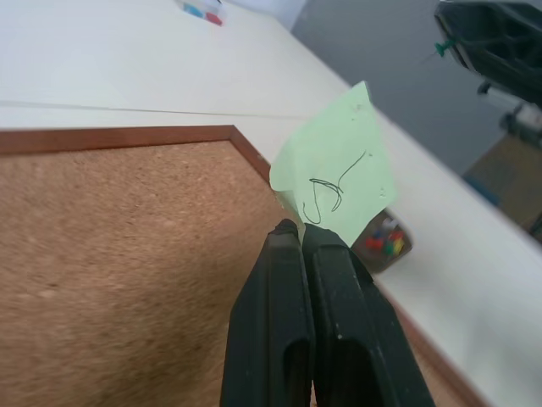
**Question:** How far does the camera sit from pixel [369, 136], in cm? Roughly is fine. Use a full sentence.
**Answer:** The camera sees pixel [369, 136] at a depth of 13 cm.

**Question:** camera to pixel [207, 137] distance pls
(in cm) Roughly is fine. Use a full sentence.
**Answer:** The distance from the camera to pixel [207, 137] is 25 cm.

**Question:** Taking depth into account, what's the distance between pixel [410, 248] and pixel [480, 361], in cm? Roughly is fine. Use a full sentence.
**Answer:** The straight-line distance between pixel [410, 248] and pixel [480, 361] is 10 cm.

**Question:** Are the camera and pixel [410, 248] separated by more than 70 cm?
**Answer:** no

